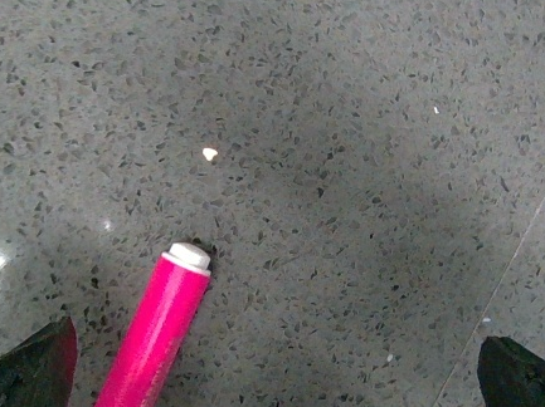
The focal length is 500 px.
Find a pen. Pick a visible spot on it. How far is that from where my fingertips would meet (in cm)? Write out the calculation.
Where the fingertips would meet: at (277, 345), depth ≈ 10.0 cm
Pen: at (135, 397), depth ≈ 13.1 cm
Forward = object depth − fingertip depth = 13.1 − 10.0 = 3.1 cm
Right of the fingertips ≈ -3.5 cm
Down from the fingertips ≈ 2.0 cm
Straight-line distance = √(forward² + right² + down²) = √(3.1² + (-3.5)² + 2.0²) = 5.1 cm
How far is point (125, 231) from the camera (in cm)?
13.7
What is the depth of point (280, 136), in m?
0.148
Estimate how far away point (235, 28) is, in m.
0.144
